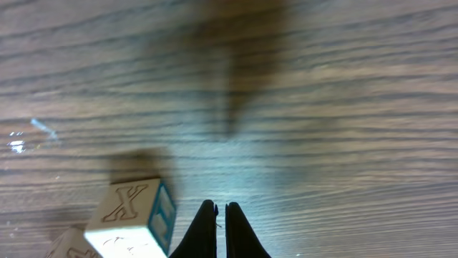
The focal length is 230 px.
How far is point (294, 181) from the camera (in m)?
0.128
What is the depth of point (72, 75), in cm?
9.4
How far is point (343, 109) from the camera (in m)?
0.103
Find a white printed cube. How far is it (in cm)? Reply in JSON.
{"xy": [129, 228], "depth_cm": 10.4}
